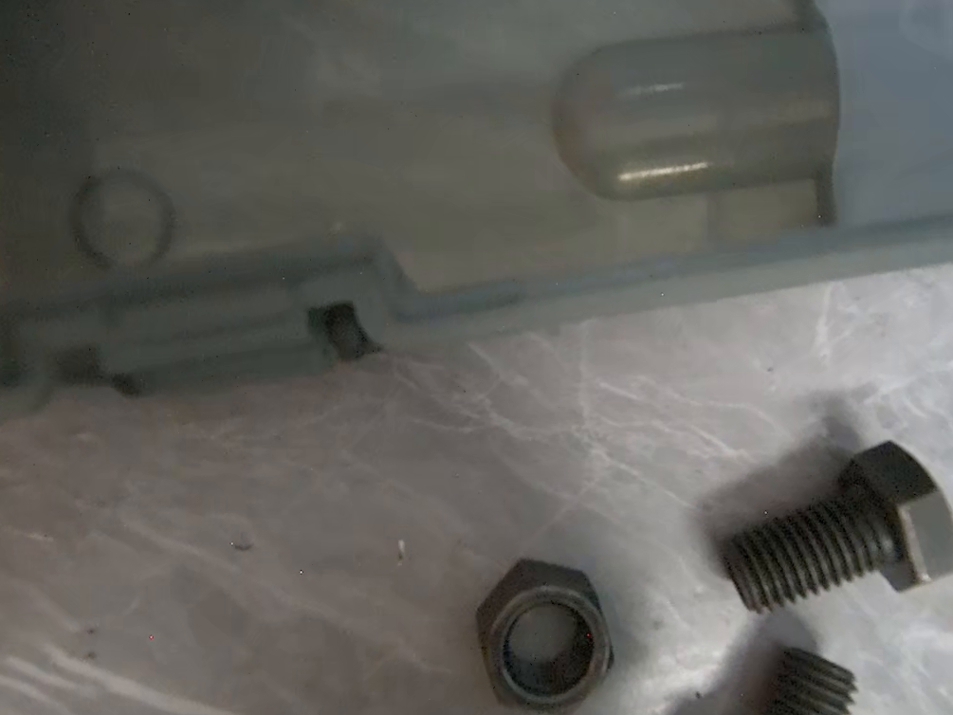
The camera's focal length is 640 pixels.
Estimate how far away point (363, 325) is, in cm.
6.5
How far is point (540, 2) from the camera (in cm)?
10.8
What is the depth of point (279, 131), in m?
0.104
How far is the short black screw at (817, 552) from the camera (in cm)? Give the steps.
Physical span ≈ 3.5 cm
Endpoints: (736, 589), (943, 495)
Apparent span = √((943 − 736)² + (589 − 495)²) = 227 px
Depth = focal length × physical span / apparent span = 640 × 3.5 / 227 = 9.9 cm
